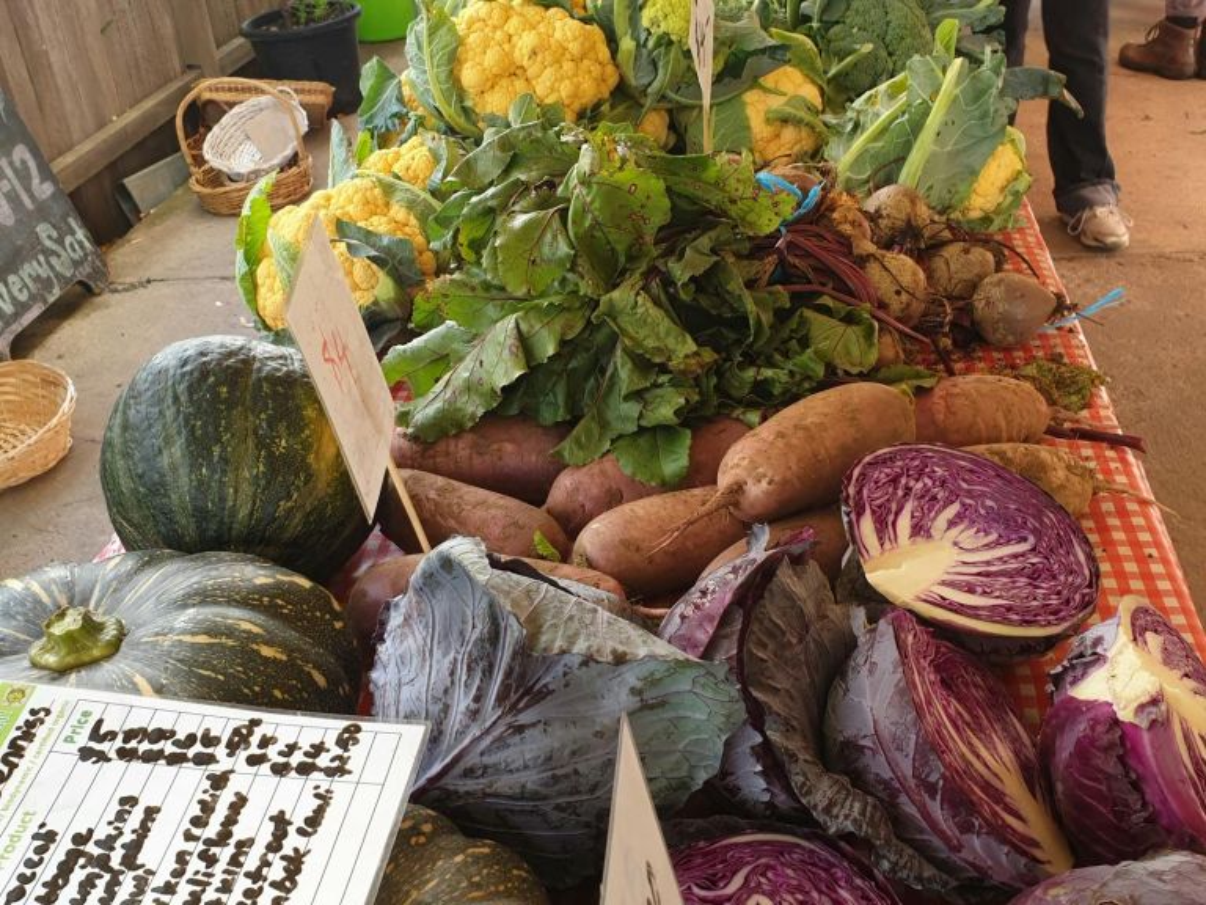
The span of the sweet potato @ (401, 575) from edge to edge is three inches.
The span of the green pumpkin @ (230, 459) from edge to edge is nine inches.
The span of the yellow cauliflower @ (332, 211) from edge to edge is six inches.
End to end, the sweet potato @ (401, 575) spans about eight inches.
The physical length of the halved red cabbage @ (944, 754) comes to roughly seven inches.
